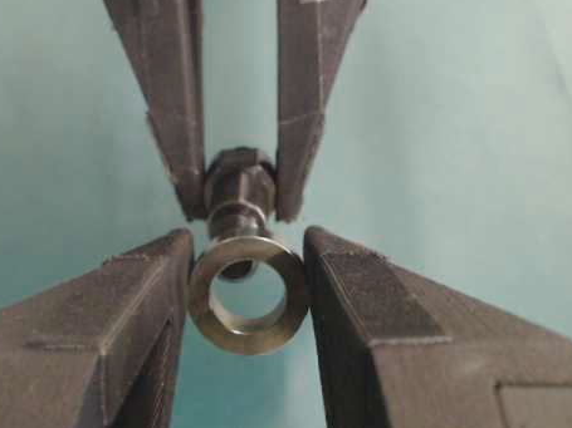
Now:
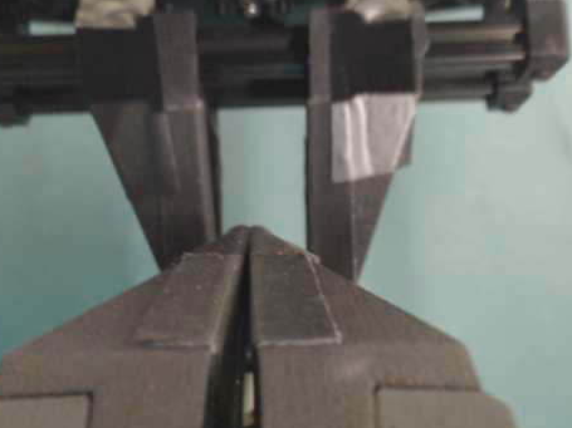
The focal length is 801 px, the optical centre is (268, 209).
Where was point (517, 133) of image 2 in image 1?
[500, 59]
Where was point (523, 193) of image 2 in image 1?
[505, 113]
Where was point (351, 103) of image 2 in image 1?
out of view
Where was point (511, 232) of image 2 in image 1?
[492, 148]
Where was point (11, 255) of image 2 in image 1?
[7, 163]
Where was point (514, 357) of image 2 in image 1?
[494, 260]
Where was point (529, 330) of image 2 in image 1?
[509, 237]
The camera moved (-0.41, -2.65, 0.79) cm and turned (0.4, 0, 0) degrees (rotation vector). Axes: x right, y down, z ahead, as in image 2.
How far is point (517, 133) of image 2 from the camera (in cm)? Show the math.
In image 1: (500, 59)
Lens distortion: small
Without the rotation = (500, 59) rotated by (-0.4, 0, 0) degrees = (500, 65)
Disparity in y = 65 - 133 = -68 px
Pixels from centre = 65 - 209 = -144 px
Depth = (focal length * move down - pixels from centre * move ahead) / disparity = (801 * (-2.65) - (-144) * 0.79) / (-68) = (-2122.65 - (-113.76)) / (-68) = -2008.89 / (-68) = 29.5 cm
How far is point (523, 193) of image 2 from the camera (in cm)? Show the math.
In image 1: (505, 113)
Lens distortion: small
Without the rotation = (505, 113) rotated by (-0.4, 0, 0) degrees = (505, 119)
Disparity in y = 119 - 193 = -74 px
Pixels from centre = 119 - 209 = -90 px
Depth = (focal length * move down - pixels from centre * move ahead) / disparity = (801 * (-2.65) - (-90) * 0.79) / (-74) = (-2122.65 - (-71.1)) / (-74) = -2051.55 / (-74) = 27.7 cm
